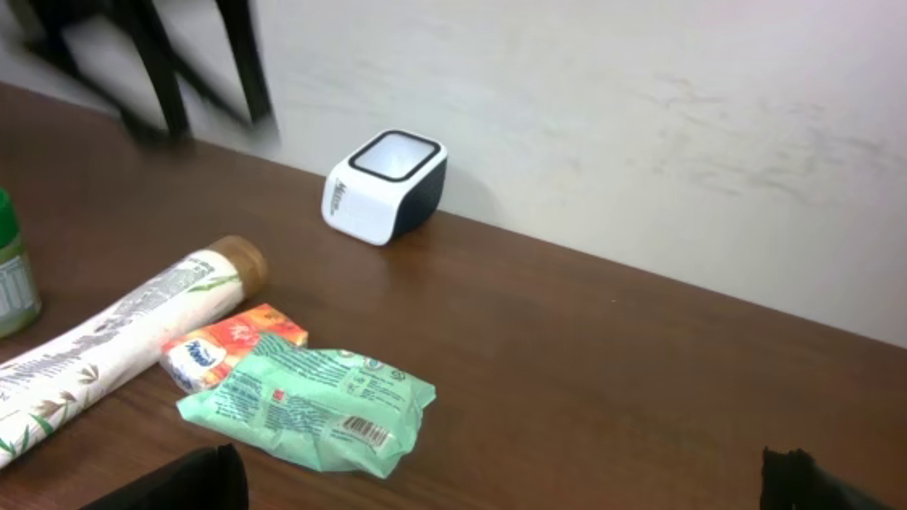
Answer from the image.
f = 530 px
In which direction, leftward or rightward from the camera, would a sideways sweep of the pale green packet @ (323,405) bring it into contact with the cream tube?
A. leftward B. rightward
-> A
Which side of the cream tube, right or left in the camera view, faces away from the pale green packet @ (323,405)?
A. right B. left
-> B
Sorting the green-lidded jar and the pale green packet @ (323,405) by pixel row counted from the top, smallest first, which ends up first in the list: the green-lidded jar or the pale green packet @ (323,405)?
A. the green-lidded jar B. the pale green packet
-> A
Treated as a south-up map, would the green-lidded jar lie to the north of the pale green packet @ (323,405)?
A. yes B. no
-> B
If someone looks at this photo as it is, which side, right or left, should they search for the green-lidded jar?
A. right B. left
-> B
